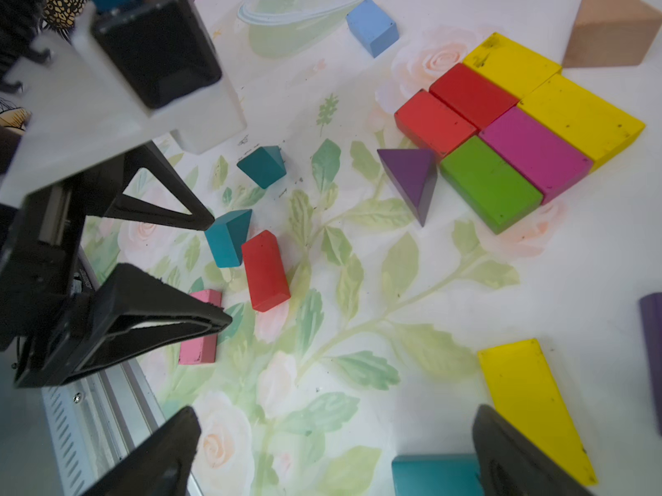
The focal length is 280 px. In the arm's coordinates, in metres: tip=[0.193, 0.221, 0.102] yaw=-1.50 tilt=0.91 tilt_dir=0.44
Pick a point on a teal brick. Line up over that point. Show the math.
Teal brick: at (434, 472)
Spot straight below the gripper: (398, 397)
Error right in the image ≈ 0.020 m
Error up in the image ≈ -0.031 m
Image right, in the arm's axes = (cos(yaw), sin(yaw)) = (cos(-1.50), sin(-1.50)) = (0.071, -0.997)
Image up, in the arm's axes = (-sin(yaw), cos(yaw)) = (0.997, 0.071)
Move = error right × image right + error up × image up = 0.020 × (0.071, -0.997) + (-0.031) × (0.997, 0.071) = (-0.029, -0.022) m
Target = tip + move = (0.193, 0.221) + (-0.029, -0.022) = (0.164, 0.199) m
Length of the move = √((-0.029)² + (-0.022)²) = 0.036 m
Lined up before the move (within 0.02 m)? 0.036 ≥ 0.02, so no
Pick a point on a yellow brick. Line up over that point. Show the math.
Yellow brick: at (533, 403)
Spot straight below the gripper: (398, 397)
Error right in the image ≈ 0.070 m
Error up in the image ≈ 0.001 m
Image right, in the arm's axes = (cos(yaw), sin(yaw)) = (cos(-1.50), sin(-1.50)) = (0.071, -0.997)
Image up, in the arm's axes = (-sin(yaw), cos(yaw)) = (0.997, 0.071)
Move = error right × image right + error up × image up = 0.070 × (0.071, -0.997) + 0.001 × (0.997, 0.071) = (0.006, -0.070) m
Target = tip + move = (0.193, 0.221) + (0.006, -0.070) = (0.199, 0.151) m
Length of the move = √(0.006² + (-0.070)²) = 0.070 m
Lined up before the move (within 0.02 m)? 0.070 ≥ 0.02, so no
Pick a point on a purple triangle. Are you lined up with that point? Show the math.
Purple triangle: at (411, 180)
Spot straight below the gripper: (398, 397)
Error right in the image ≈ 0.025 m
Error up in the image ≈ 0.126 m
Image right, in the arm's axes = (cos(yaw), sin(yaw)) = (cos(-1.50), sin(-1.50)) = (0.071, -0.997)
Image up, in the arm's axes = (-sin(yaw), cos(yaw)) = (0.997, 0.071)
Move = error right × image right + error up × image up = 0.025 × (0.071, -0.997) + 0.126 × (0.997, 0.071) = (0.127, -0.016) m
Target = tip + move = (0.193, 0.221) + (0.127, -0.016) = (0.320, 0.205) m
Length of the move = √(0.127² + (-0.016)²) = 0.128 m
Lined up (within 0.02 m)? 0.128 ≥ 0.02, so no
